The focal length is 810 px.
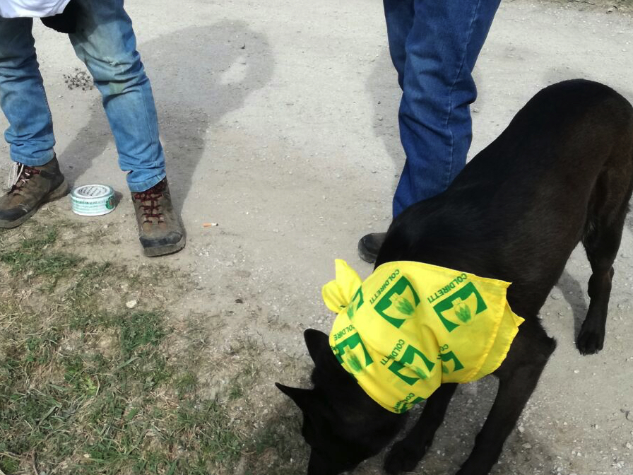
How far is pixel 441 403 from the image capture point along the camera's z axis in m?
2.83

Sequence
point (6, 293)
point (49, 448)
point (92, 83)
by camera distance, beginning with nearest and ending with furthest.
point (49, 448) < point (6, 293) < point (92, 83)

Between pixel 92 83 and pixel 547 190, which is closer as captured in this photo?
pixel 547 190

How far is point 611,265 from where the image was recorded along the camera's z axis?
10.6ft

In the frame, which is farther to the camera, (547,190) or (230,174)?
(230,174)

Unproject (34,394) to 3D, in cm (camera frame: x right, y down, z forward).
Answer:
(-113, 63, 317)

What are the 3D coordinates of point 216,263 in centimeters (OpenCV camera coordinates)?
(-47, 12, 381)

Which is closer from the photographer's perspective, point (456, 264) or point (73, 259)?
point (456, 264)

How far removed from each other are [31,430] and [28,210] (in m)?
1.42

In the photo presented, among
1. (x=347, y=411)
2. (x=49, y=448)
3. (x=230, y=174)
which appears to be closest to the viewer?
(x=347, y=411)

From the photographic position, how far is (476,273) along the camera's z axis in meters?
2.52

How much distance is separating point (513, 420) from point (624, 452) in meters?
0.53

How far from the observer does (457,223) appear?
2.61m

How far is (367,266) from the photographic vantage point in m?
3.81

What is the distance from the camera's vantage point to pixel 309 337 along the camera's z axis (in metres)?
2.52

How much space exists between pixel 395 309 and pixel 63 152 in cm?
314

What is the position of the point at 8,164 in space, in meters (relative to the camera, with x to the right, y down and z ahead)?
(-1.79, -0.42, 4.66)

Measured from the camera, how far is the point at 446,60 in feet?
10.0

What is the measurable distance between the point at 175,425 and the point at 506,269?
1360 millimetres

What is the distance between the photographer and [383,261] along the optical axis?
2753 mm

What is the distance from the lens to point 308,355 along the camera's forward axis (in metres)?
3.27

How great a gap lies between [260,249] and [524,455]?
1.62 meters

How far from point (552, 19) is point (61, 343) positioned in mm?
4569
